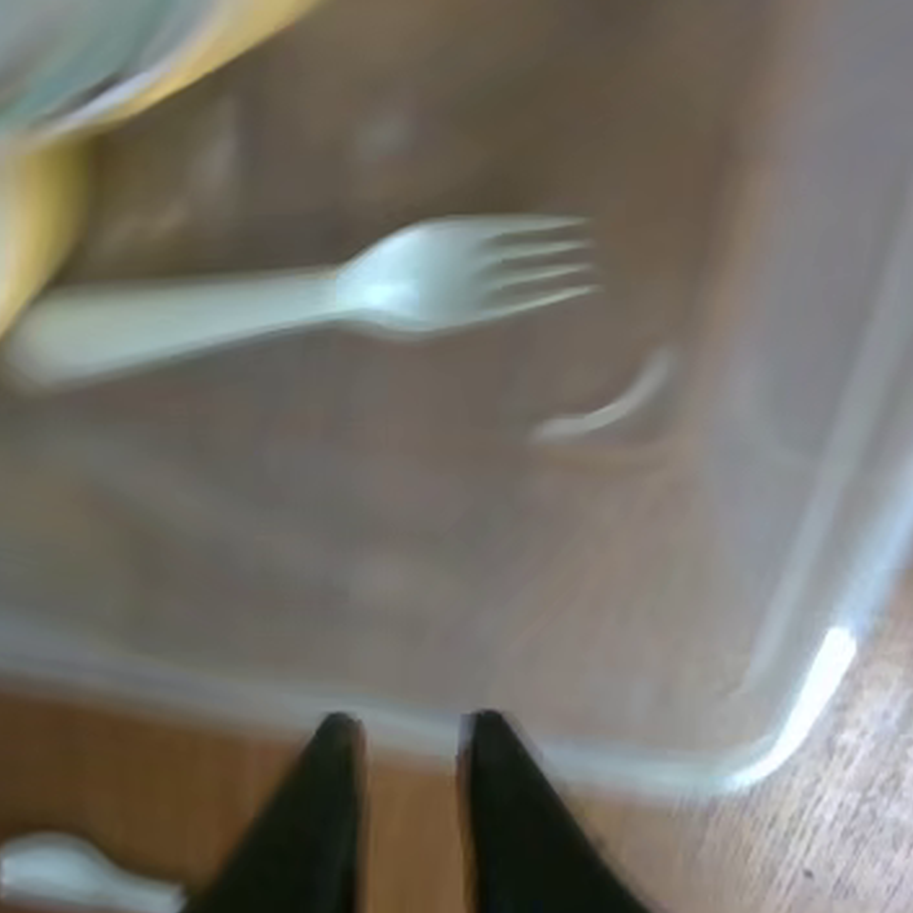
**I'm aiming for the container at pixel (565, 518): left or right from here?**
Right

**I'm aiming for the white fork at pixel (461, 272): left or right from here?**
Right

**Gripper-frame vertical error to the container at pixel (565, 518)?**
4.8 centimetres down

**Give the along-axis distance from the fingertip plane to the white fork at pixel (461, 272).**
About 13.8 centimetres

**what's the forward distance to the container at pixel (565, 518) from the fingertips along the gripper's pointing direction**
About 13.6 centimetres

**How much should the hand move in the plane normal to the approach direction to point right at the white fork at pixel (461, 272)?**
1.0 centimetres right / 2.1 centimetres up

